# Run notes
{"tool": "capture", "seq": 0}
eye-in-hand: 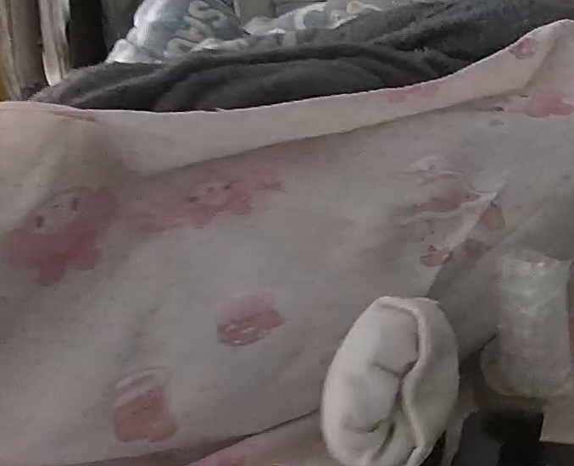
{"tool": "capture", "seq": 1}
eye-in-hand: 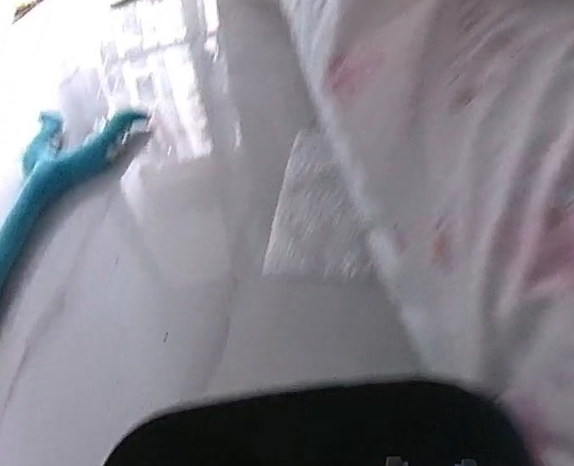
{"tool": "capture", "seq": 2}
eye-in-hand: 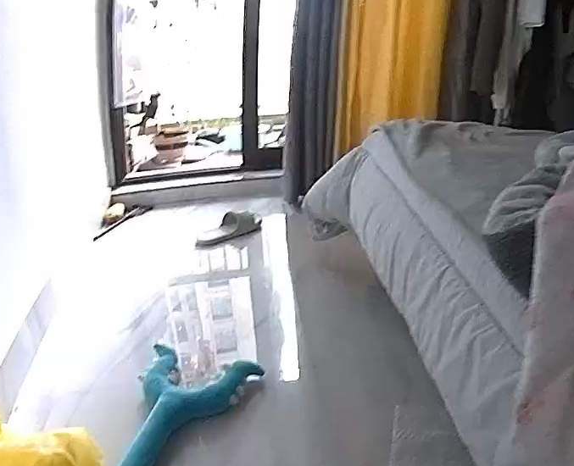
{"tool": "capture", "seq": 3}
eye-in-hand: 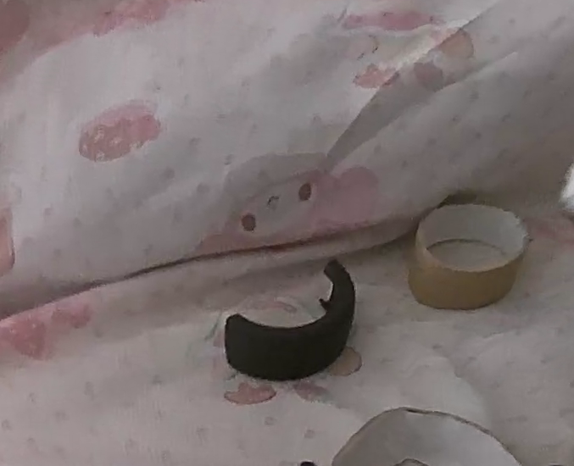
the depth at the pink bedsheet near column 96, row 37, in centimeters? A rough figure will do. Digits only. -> 20
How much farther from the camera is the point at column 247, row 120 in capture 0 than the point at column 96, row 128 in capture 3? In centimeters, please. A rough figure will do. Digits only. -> 7
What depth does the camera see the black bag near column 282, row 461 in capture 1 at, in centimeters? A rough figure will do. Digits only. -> 26
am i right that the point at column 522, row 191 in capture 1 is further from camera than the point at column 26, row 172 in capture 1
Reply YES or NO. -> NO.
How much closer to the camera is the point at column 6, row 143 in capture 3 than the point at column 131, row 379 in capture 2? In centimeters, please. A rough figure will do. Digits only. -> 90
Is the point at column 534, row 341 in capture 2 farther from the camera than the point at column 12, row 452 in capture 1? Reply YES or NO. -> NO.
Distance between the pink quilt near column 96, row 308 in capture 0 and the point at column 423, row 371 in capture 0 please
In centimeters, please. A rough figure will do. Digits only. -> 15
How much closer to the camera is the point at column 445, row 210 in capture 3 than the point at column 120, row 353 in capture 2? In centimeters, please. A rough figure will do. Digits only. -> 96
